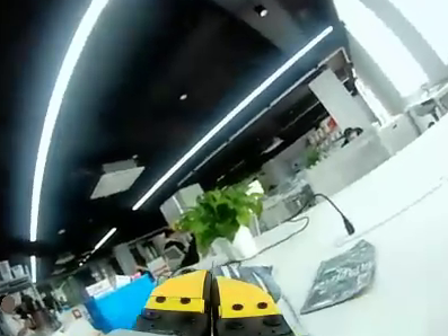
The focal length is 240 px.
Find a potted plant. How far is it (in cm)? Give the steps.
Location: (220, 217)
Edge pixels: (181, 217), (249, 222)
Apparent size = √((249 − 181)² + (222 − 217)²) = 68 px
Actual size ≈ 27.0 cm
Distance from the camera = focal length × actual size / apparent size = 240 × 27.0 / 68 = 95.3 cm
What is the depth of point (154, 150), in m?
4.143
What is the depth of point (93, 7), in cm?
128.8
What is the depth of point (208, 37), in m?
2.578
